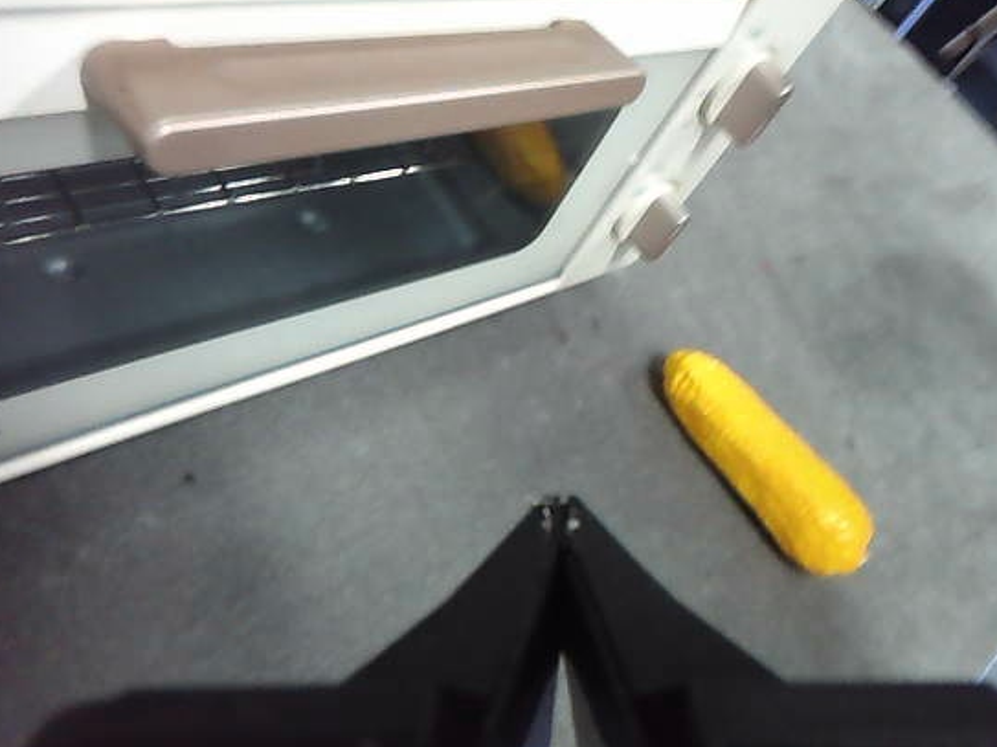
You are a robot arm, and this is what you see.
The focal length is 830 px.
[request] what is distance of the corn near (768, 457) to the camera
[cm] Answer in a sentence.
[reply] The camera is separated from the corn near (768, 457) by 40.1 centimeters.
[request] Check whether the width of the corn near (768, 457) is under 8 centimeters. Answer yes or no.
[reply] yes
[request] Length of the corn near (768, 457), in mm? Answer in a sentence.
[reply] The longest side of the corn near (768, 457) is approximately 136 millimeters.
